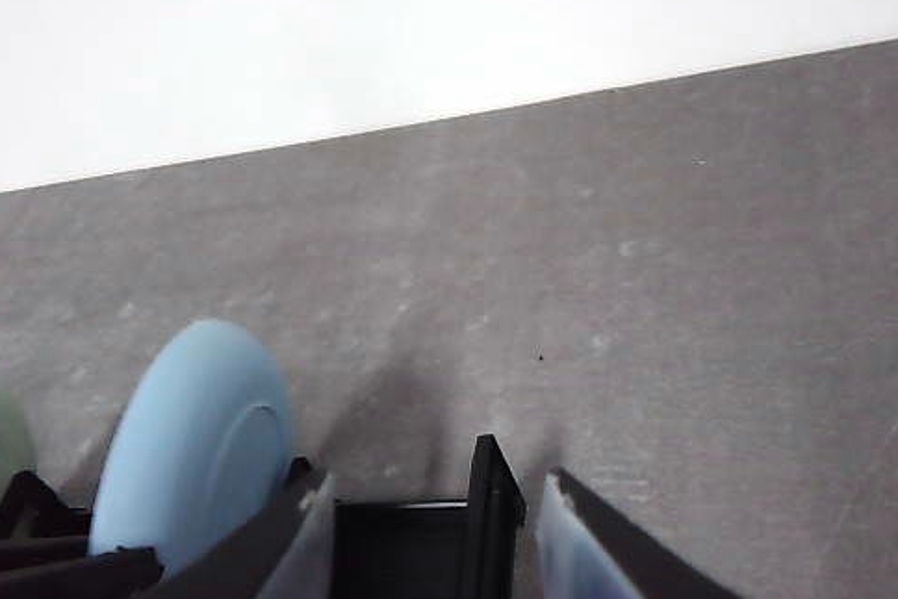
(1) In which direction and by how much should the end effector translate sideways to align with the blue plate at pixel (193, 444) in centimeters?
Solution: Something like 10.2 cm to the left.
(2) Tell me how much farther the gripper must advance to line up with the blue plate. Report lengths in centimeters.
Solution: Roughly 19.2 cm.
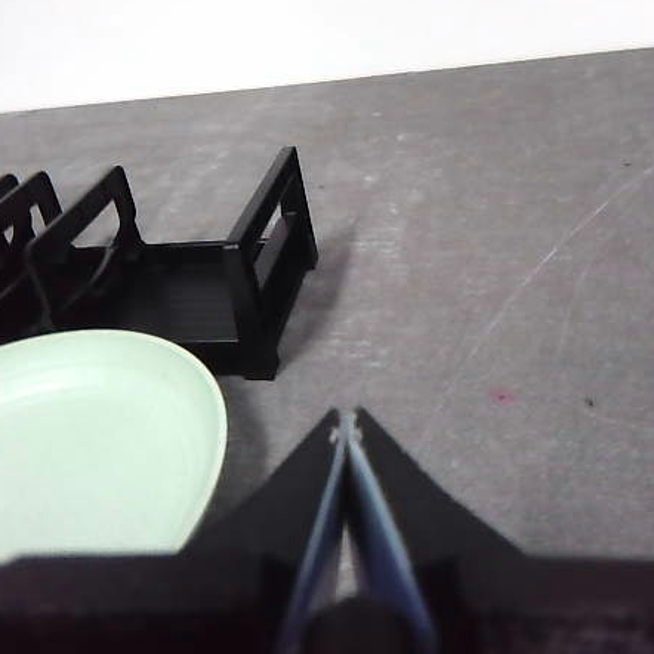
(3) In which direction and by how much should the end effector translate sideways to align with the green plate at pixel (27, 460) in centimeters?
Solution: Something like 15.0 cm to the left.
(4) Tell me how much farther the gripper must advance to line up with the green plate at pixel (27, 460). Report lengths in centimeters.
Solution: Roughly 15.1 cm.
